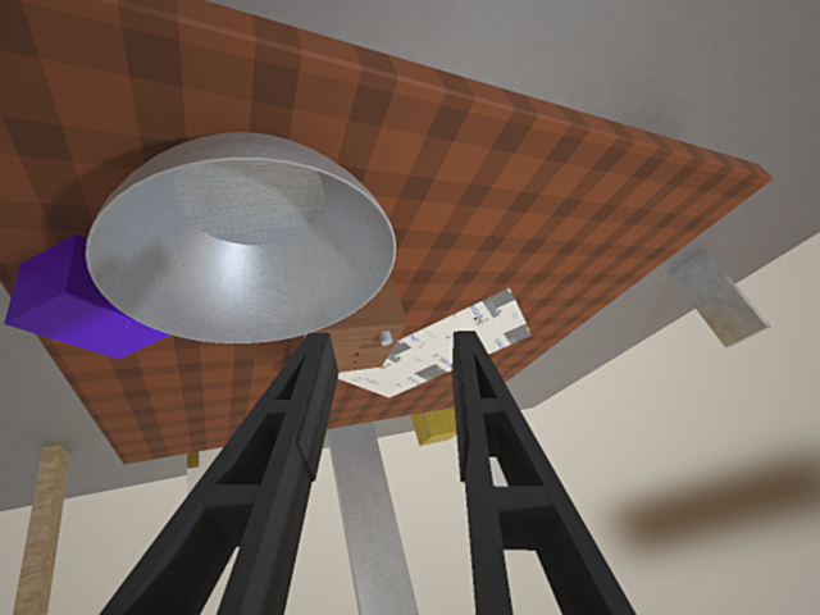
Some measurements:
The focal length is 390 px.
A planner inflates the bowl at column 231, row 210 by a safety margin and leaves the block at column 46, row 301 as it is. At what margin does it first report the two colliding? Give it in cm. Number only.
3.4
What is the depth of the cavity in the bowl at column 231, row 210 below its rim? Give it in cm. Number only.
7.1
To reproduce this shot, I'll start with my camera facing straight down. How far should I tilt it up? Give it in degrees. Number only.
61
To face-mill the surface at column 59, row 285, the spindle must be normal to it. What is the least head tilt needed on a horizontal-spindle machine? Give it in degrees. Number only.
0
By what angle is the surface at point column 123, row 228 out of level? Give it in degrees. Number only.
62
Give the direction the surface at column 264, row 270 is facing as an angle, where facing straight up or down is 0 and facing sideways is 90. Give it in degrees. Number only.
55
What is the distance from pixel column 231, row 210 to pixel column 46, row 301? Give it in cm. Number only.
12.7
